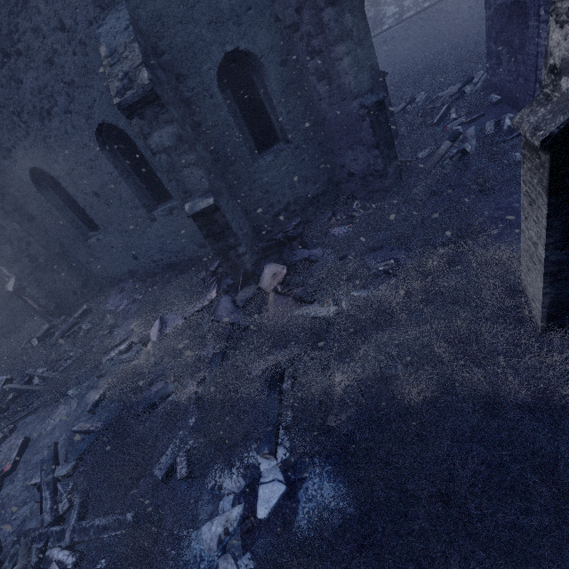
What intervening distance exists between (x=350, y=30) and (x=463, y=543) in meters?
7.21

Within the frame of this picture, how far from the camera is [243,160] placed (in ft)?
20.4

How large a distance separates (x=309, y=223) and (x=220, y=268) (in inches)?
98.9

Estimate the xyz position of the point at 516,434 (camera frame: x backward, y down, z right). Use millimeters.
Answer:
(-2357, 1241, 1926)

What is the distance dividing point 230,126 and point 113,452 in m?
6.05

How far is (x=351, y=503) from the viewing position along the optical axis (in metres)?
2.61

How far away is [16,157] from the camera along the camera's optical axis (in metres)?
7.00

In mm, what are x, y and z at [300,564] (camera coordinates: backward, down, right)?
(-2371, 2338, 130)

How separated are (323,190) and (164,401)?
576 cm

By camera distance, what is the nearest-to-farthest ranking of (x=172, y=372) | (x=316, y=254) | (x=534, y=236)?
1. (x=534, y=236)
2. (x=172, y=372)
3. (x=316, y=254)

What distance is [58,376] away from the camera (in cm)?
642

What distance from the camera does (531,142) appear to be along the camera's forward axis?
219 cm

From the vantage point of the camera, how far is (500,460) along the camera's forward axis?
86.7 inches

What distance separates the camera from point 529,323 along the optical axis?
2.89m

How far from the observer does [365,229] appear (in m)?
5.79

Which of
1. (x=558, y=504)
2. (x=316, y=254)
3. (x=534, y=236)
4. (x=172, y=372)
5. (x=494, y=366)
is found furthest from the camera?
(x=316, y=254)

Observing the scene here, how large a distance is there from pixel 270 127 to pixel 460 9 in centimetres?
2673

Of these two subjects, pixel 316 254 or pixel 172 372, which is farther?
pixel 316 254

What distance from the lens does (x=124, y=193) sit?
6.86 m

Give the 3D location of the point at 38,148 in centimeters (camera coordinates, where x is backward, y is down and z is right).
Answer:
(-663, -318, -573)

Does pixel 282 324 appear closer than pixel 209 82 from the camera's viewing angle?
Yes

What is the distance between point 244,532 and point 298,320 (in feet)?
8.41

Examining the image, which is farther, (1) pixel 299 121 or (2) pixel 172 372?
(1) pixel 299 121
